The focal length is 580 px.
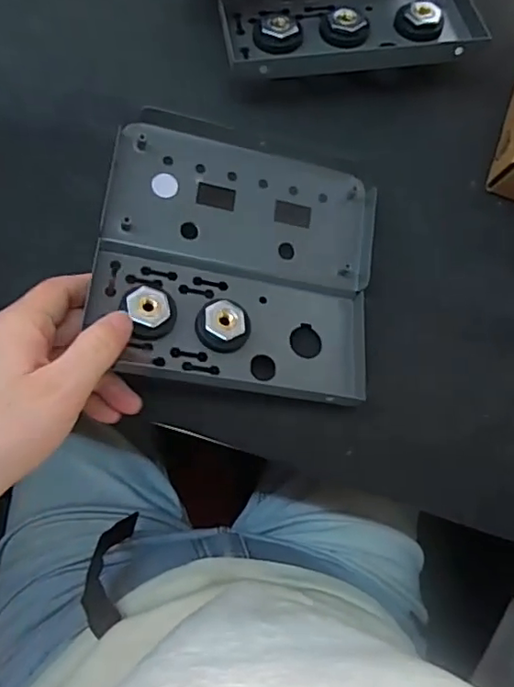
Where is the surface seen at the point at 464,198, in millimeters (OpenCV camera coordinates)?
(134, -94, 371)

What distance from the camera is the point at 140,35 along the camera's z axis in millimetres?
367

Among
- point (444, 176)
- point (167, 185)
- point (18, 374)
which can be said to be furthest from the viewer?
point (444, 176)

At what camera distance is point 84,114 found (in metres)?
0.36

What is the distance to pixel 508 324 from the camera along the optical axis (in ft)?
1.19

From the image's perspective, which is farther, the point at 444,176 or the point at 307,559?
the point at 307,559

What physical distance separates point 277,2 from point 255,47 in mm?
44

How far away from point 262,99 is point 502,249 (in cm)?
17.9

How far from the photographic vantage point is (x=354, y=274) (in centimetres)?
35.4

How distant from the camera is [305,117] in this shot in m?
0.37

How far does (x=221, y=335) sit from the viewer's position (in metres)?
0.32

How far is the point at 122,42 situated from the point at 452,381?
0.30 meters

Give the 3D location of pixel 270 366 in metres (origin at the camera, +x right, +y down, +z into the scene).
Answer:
(0.008, 0.013, 0.327)

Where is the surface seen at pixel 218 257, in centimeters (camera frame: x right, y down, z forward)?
(-2.3, -5.1, 34.0)

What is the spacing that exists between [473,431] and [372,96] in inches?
8.98

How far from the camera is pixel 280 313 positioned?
13.42 inches

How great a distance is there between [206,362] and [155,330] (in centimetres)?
3.3

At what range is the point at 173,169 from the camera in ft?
1.11

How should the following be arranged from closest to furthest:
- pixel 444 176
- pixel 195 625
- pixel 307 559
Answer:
pixel 195 625 → pixel 444 176 → pixel 307 559

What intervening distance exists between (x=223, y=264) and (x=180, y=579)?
0.21 metres

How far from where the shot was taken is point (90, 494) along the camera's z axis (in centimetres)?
53.5

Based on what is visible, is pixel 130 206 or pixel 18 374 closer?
pixel 18 374

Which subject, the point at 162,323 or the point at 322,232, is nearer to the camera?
the point at 162,323
